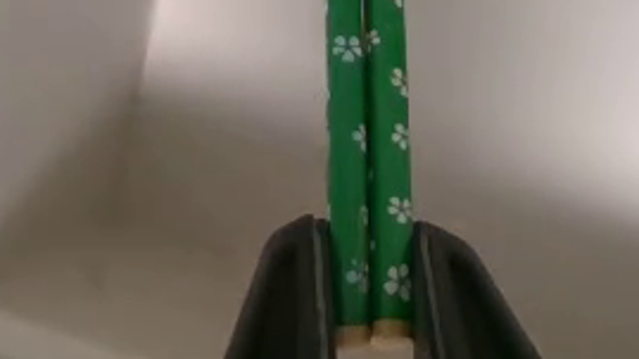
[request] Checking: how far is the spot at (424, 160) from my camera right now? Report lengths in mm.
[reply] around 340 mm
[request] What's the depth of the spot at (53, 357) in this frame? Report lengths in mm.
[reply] around 234 mm
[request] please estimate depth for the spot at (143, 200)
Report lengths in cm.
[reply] around 34.9 cm
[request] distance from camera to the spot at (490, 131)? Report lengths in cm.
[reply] around 33.5 cm
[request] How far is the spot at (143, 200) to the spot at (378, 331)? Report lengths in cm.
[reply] around 23.4 cm
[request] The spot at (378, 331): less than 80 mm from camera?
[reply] no
